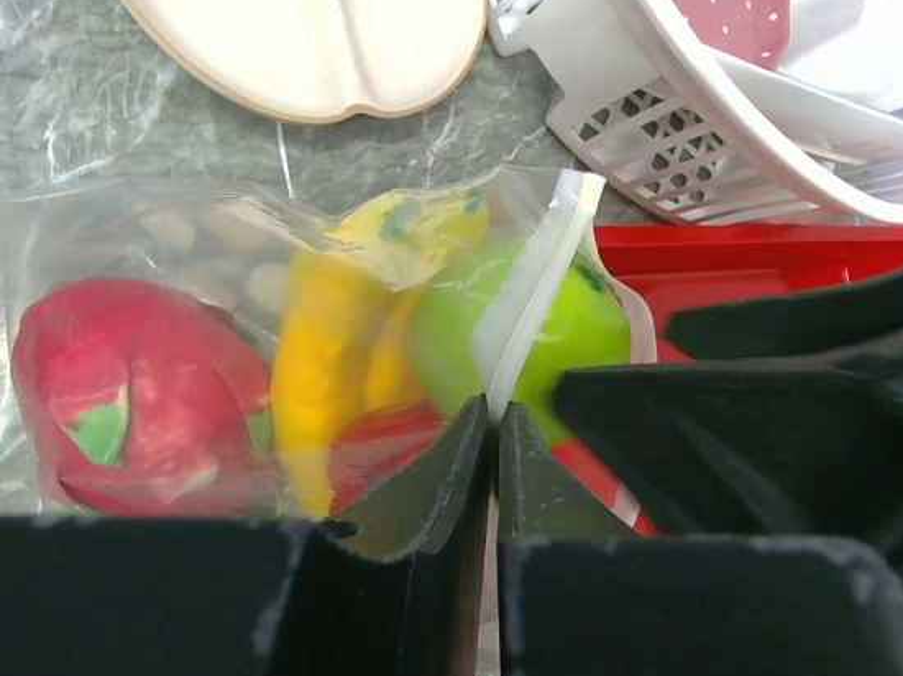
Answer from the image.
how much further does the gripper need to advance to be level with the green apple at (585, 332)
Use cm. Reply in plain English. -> 4.4 cm in the pointing direction.
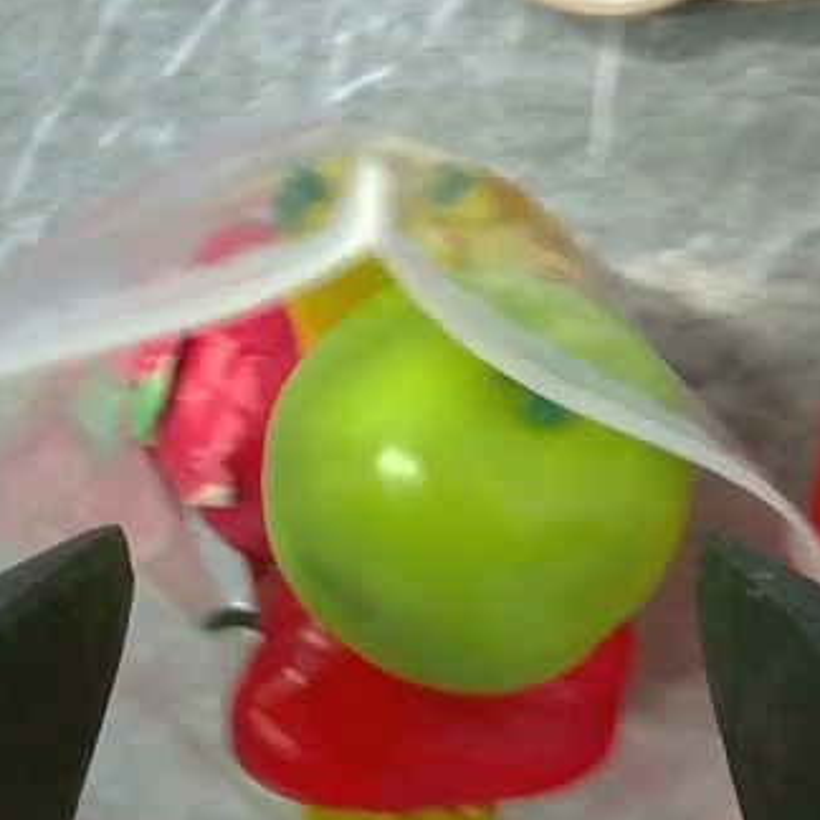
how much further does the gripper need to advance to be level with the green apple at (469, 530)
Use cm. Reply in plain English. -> 1.6 cm in the pointing direction.
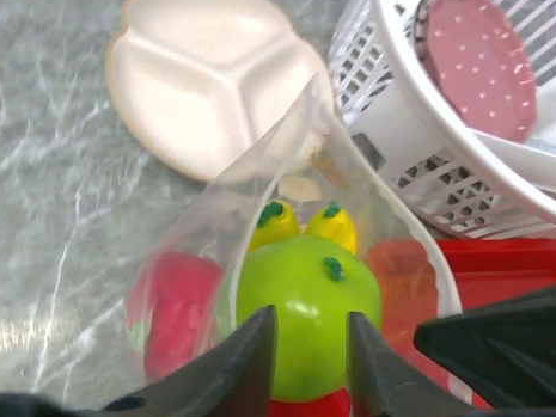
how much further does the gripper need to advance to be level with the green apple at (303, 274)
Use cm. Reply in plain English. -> 4.9 cm in the pointing direction.
